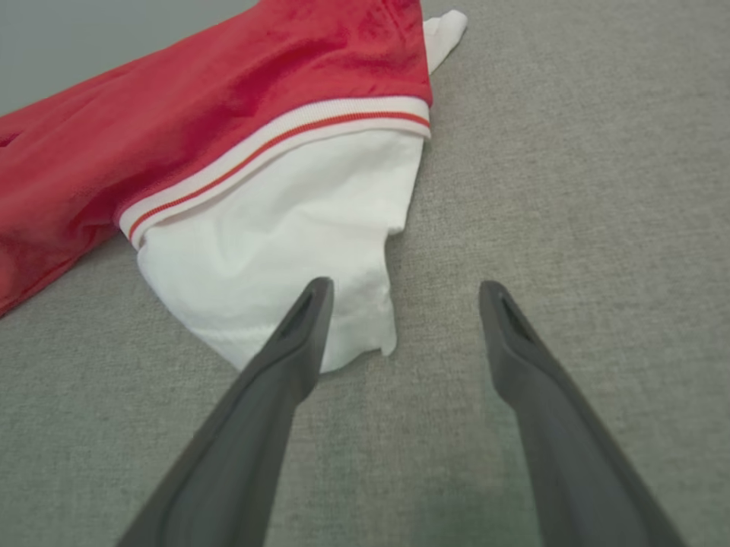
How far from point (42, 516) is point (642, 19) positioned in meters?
0.348

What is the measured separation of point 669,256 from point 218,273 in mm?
162

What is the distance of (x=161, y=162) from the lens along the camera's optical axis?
17.2cm

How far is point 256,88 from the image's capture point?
0.168 meters

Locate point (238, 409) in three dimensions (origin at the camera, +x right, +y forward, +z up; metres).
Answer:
(-0.023, 0.071, -0.025)

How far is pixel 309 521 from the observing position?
0.114m

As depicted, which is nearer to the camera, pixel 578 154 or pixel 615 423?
pixel 615 423

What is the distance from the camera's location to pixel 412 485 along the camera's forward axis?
0.109m

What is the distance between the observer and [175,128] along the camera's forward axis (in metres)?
0.166

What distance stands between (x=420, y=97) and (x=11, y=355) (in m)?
0.219

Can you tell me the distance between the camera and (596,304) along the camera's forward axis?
0.374 ft

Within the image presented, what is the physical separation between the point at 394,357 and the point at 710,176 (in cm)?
13.5

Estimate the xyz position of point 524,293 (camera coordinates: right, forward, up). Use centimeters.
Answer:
(5.5, 12.3, -0.7)

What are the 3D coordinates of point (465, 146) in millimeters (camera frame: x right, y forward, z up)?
(45, 160, 57)

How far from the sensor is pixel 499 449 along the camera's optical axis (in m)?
0.106

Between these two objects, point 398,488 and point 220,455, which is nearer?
point 220,455

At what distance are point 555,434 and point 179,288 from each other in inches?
5.41

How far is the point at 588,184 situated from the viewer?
13.4cm

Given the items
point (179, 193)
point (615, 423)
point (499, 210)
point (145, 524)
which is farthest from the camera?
point (179, 193)

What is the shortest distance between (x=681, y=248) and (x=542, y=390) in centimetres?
9.1

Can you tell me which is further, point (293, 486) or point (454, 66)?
point (454, 66)

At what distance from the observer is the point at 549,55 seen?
0.584 feet

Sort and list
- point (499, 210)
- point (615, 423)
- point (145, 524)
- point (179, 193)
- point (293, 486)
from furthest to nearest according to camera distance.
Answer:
point (179, 193) → point (499, 210) → point (293, 486) → point (615, 423) → point (145, 524)
